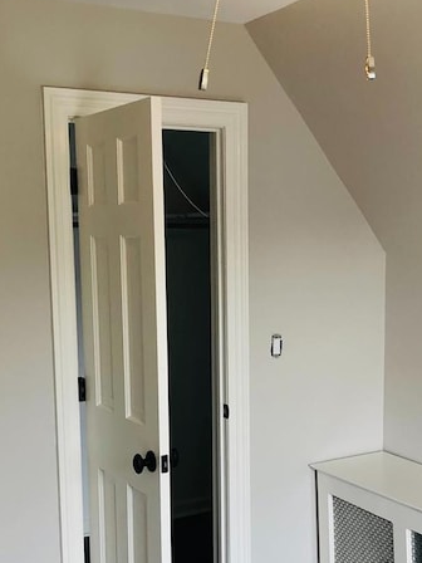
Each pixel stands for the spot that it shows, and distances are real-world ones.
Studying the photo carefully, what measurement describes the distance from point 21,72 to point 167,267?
1956 millimetres

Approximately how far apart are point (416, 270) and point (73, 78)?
159 cm

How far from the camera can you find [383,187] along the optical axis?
3412mm

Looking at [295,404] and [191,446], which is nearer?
[295,404]

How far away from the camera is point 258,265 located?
136 inches

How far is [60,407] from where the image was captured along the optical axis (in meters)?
3.07

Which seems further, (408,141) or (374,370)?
(374,370)

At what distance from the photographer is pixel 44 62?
10.0 feet

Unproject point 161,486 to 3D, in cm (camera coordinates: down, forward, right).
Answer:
(66, 263, -16)

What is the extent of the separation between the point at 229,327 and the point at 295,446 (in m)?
0.64

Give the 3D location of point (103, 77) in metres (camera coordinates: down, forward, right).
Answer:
(-0.73, 3.16, -0.39)

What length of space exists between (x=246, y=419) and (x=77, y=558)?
2.90 feet

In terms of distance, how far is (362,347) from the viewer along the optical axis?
3717 millimetres

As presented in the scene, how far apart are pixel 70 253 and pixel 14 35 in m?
0.75

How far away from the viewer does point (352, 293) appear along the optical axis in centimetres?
367

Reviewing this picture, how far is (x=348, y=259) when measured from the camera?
12.0 feet

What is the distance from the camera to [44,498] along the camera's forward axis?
120 inches

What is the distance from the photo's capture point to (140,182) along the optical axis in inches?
106

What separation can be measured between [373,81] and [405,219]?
67cm

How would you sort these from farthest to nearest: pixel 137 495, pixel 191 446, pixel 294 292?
pixel 191 446, pixel 294 292, pixel 137 495

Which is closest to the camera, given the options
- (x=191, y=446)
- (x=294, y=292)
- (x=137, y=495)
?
(x=137, y=495)

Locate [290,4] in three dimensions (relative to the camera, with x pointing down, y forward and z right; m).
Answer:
(-0.96, 3.04, 0.28)
